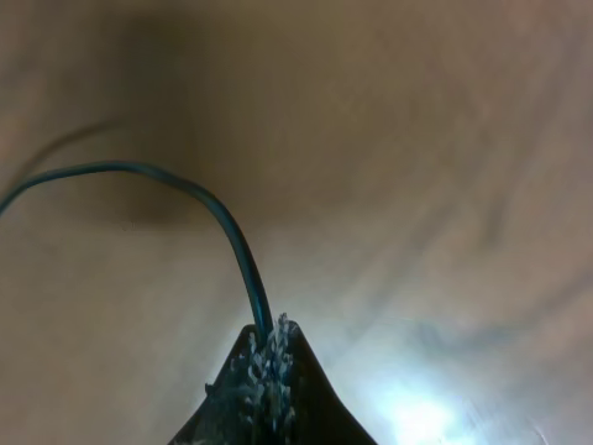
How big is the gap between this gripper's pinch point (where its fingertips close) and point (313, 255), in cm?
8.4

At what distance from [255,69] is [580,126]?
142 mm

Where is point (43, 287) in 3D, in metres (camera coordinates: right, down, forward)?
(-0.110, 0.028, 0.165)

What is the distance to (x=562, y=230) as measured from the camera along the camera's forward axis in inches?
7.25

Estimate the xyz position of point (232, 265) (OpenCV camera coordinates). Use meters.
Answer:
(-0.028, 0.018, 0.172)

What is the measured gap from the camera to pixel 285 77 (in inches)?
6.70

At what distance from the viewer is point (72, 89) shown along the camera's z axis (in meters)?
0.162

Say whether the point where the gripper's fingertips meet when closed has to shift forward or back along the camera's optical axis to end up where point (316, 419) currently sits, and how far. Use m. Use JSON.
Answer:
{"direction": "back", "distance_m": 0.036}

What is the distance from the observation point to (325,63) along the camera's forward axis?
171mm

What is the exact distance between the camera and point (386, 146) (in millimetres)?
176

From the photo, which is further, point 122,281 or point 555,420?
point 555,420

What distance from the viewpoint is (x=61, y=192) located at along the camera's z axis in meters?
0.164

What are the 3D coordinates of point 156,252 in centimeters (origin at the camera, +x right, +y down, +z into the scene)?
(-6.1, 1.3, 16.9)

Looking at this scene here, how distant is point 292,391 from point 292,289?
10.9cm

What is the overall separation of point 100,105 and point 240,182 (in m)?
0.068

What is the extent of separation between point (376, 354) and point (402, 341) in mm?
13

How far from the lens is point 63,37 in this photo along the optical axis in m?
0.161

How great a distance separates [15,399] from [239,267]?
0.380 feet

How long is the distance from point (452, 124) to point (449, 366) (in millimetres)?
106

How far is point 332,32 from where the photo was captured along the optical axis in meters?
0.171

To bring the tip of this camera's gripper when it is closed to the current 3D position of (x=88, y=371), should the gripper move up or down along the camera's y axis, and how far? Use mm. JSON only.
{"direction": "down", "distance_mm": 31}

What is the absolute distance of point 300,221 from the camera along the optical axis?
0.570 ft

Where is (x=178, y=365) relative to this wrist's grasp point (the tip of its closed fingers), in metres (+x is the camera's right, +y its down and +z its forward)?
(-0.043, 0.028, 0.077)
